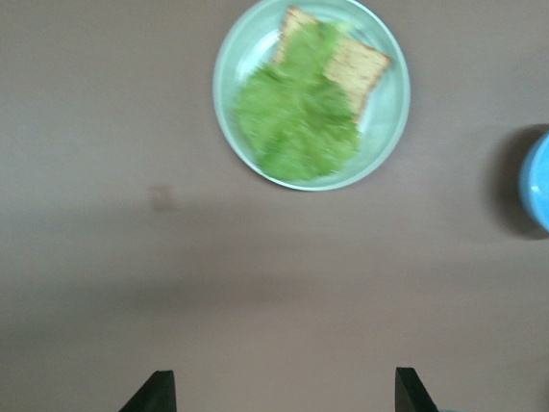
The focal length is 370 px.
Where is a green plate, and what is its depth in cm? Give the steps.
Pixel: (251, 42)
Edge pixels: (213, 95), (410, 95)
Size in pixels = 410 − 213 = 197 px
Real size ≈ 20.4 cm
Depth = focal length × real size ÷ size in pixels = 370 × 20.4 ÷ 197 = 38.3 cm
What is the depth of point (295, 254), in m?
0.431
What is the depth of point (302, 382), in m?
0.458
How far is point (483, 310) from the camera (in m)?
0.456
